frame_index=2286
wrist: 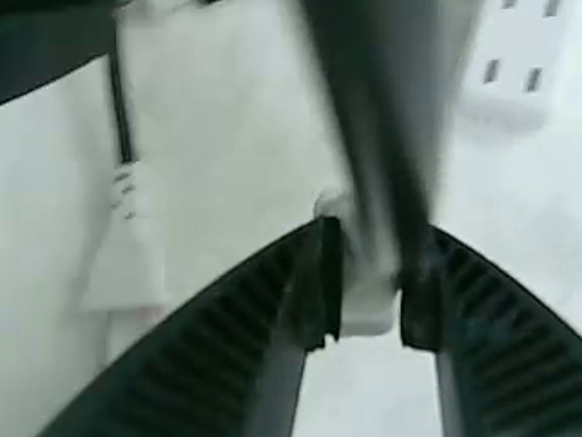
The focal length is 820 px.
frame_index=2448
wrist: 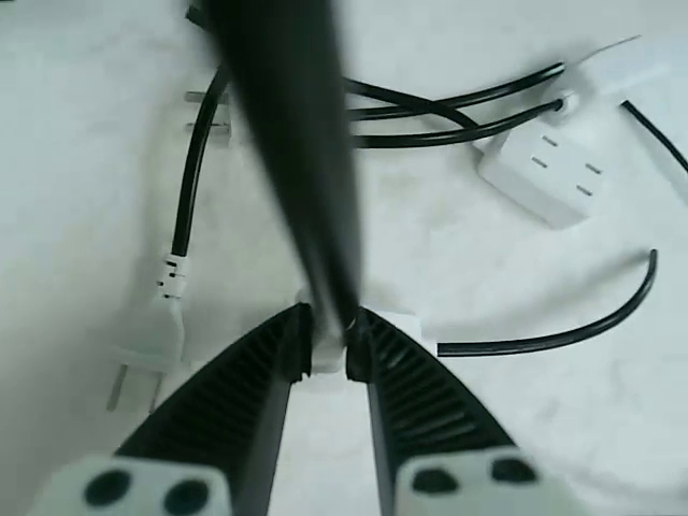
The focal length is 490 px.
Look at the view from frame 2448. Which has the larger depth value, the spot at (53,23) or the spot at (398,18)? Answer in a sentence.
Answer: I think the spot at (398,18).
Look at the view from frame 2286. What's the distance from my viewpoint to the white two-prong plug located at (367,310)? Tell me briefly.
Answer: Close to 0.137 m.
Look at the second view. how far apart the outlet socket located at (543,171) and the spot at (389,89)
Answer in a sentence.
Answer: The distance is about 0.073 m.
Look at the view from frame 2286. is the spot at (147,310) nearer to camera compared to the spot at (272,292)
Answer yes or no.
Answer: no
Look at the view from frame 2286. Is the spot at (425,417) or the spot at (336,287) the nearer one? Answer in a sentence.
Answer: The spot at (336,287) is in front.
